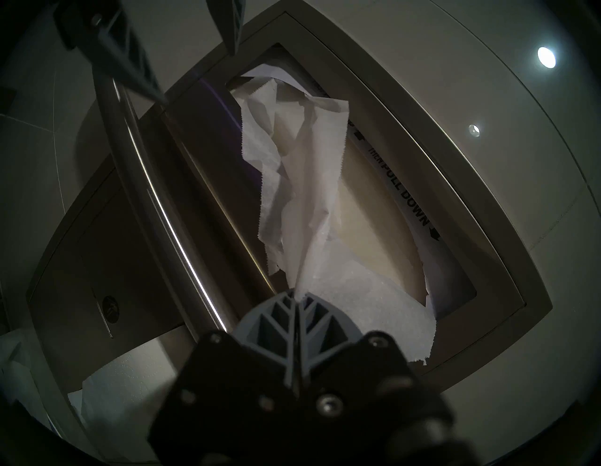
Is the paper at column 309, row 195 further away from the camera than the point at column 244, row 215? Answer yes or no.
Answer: no
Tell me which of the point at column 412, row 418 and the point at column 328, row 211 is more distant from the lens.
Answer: the point at column 328, row 211
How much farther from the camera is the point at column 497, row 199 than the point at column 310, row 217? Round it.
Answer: 4 centimetres
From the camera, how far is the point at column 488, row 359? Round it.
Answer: 16 centimetres
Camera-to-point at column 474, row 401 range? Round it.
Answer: 17 centimetres
